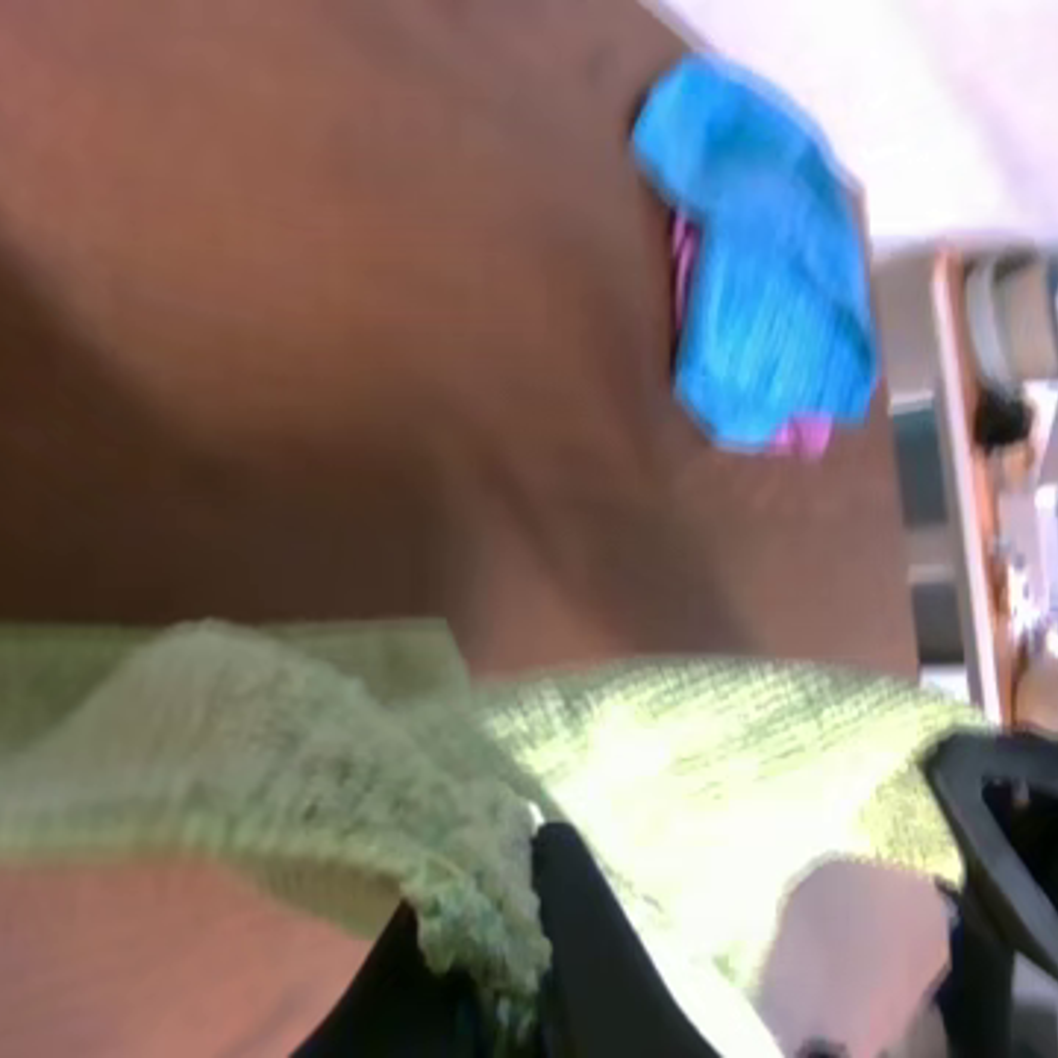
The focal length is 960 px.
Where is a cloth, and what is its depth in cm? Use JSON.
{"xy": [777, 362], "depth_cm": 65.0}
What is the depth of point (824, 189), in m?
0.67
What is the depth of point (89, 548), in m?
0.29
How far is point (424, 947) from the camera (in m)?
0.07
